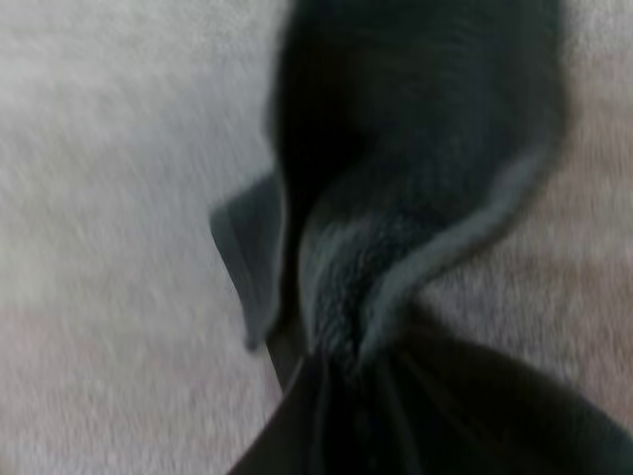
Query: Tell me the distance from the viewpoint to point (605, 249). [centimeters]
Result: 29.7 centimeters
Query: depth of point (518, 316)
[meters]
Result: 0.299 meters
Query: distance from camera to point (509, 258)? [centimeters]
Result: 30.2 centimeters
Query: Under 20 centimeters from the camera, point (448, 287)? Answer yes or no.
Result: no
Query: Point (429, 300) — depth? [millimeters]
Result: 309 millimeters
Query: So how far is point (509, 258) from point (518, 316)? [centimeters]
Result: 2.9 centimeters
